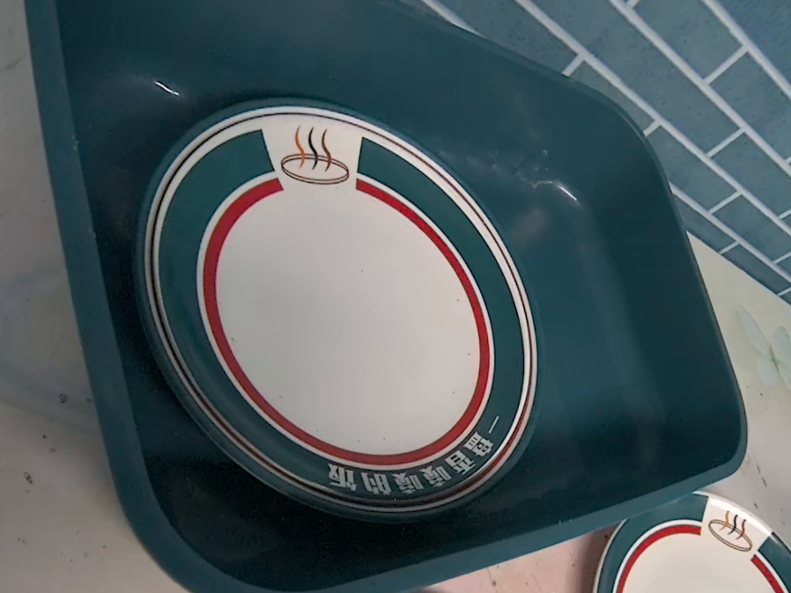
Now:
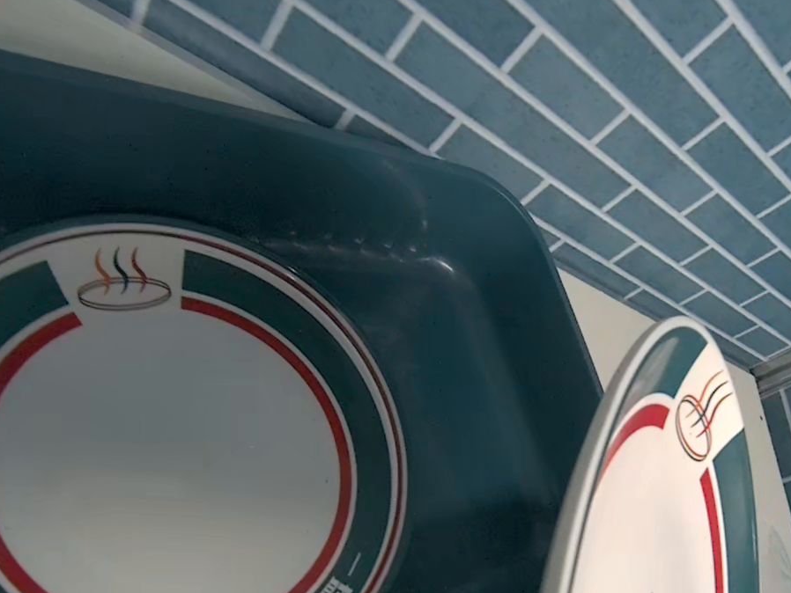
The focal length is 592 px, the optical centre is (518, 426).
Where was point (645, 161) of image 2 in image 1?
[755, 102]
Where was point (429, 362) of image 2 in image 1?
[548, 275]
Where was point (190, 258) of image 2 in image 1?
[366, 145]
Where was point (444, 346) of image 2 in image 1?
[560, 263]
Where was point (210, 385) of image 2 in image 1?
[378, 258]
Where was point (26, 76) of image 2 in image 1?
out of view
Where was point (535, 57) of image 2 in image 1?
out of view
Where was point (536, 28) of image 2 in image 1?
out of view
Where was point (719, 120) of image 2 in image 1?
out of view
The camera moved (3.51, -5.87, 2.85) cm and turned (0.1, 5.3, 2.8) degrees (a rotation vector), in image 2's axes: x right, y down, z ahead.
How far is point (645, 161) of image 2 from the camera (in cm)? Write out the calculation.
Same point in image 1: (755, 102)
Lens distortion: small, but non-square pixels can throw off triangulation
Depth ≈ 47.8 cm
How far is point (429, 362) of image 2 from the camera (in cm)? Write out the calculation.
Same point in image 1: (548, 275)
Lens distortion: small, but non-square pixels can throw off triangulation
Depth ≈ 38.3 cm
